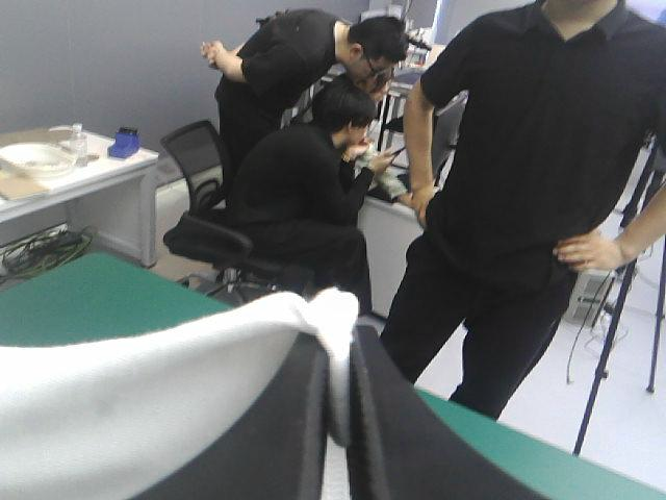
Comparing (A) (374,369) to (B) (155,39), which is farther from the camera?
(B) (155,39)

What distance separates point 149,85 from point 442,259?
2308 mm

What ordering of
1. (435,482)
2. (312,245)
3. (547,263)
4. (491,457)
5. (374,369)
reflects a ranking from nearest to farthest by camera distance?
(435,482) → (374,369) → (491,457) → (547,263) → (312,245)

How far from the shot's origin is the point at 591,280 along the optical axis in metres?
2.40

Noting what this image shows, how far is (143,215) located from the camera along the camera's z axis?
253.7 cm

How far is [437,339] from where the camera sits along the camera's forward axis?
1369 mm

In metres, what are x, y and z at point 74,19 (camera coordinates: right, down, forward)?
(-1.190, -0.955, 2.400)

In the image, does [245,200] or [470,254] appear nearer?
[470,254]

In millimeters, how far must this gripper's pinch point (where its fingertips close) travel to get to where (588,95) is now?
933

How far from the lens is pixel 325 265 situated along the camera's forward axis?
2.03 metres

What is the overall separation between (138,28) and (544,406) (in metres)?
2.64

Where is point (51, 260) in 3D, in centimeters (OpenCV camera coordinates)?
(-132.3, 16.5, 244.9)

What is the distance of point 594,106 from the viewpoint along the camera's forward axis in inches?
35.55

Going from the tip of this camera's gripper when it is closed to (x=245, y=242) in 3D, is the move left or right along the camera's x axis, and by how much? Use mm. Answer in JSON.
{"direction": "left", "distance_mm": 329}

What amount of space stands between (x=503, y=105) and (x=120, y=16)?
2.30 meters

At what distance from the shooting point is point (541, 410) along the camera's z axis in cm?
199.3

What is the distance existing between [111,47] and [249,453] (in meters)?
2.94

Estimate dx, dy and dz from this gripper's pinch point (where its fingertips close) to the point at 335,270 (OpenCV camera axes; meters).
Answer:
(0.014, 0.145, 1.921)

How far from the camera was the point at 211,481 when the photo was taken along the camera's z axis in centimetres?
6.2

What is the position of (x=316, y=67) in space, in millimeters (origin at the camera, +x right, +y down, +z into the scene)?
(-58, -615, 1998)

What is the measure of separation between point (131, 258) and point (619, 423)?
2.30 meters

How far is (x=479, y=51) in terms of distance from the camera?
100.9 centimetres

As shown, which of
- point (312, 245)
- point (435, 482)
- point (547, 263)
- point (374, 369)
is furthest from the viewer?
point (312, 245)

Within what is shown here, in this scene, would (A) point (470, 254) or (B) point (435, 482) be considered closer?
(B) point (435, 482)

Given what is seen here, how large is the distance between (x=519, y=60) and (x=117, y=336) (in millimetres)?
874

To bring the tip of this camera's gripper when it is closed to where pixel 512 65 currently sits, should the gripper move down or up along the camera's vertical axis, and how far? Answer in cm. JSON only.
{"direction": "up", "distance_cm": 32.9}

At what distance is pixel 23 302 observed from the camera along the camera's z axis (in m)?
0.95
